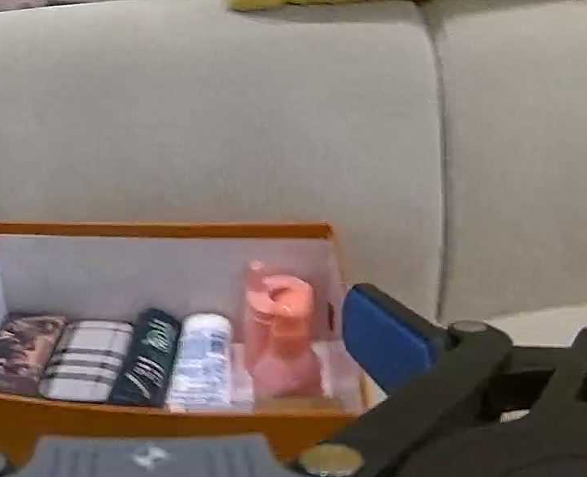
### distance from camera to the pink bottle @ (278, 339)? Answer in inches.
16.5 in

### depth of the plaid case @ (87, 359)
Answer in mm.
471 mm

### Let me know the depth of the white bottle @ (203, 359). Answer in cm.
47.9 cm

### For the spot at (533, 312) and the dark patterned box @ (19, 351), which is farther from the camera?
the spot at (533, 312)

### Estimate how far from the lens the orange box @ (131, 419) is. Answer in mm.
294 mm

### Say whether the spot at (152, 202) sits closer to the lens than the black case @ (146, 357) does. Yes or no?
no

